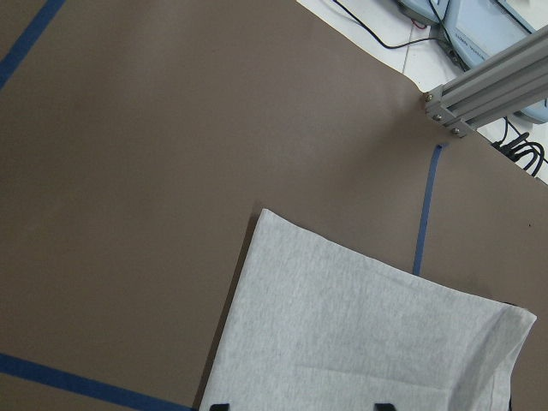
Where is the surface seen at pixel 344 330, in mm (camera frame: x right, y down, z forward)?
(63, 109, 355)

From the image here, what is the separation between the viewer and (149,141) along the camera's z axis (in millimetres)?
314

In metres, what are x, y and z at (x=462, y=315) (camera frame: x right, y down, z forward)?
(0.203, 0.116, 0.429)

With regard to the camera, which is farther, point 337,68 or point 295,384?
point 337,68

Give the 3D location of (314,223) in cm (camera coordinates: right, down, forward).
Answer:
(3.7, 1.4, 37.0)

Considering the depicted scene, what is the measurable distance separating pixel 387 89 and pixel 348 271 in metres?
0.22

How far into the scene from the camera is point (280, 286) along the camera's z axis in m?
0.34

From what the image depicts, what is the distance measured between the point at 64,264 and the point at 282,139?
0.21 metres

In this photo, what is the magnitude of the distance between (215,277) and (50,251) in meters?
0.12

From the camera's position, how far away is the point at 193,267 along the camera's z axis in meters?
0.31

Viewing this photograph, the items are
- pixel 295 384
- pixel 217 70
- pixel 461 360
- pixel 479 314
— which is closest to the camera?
pixel 295 384

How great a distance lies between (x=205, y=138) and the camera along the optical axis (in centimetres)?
33.8

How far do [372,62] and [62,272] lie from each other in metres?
0.38

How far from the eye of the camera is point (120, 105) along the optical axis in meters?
0.31

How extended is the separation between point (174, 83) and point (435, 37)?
55.9 cm

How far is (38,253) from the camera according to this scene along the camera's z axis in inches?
10.26

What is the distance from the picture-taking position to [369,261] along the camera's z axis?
386mm

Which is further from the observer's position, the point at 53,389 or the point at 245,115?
the point at 245,115

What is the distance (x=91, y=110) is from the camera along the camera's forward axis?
29.8 centimetres

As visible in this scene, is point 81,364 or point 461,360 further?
point 461,360

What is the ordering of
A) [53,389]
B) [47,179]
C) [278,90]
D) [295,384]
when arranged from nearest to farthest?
1. [53,389]
2. [47,179]
3. [295,384]
4. [278,90]

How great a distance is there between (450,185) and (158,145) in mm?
341

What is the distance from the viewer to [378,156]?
0.43m
